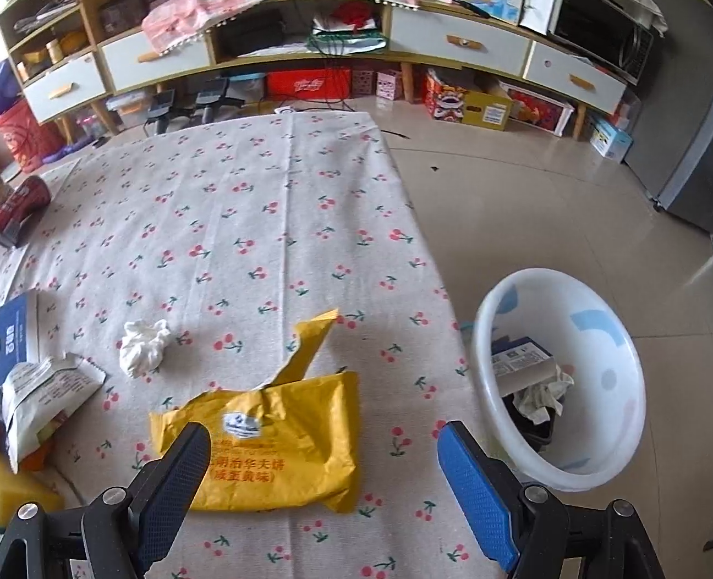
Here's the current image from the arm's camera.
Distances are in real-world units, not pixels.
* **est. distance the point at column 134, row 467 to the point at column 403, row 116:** 1147 mm
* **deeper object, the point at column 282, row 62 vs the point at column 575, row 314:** The point at column 282, row 62
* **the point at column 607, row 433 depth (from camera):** 231 mm
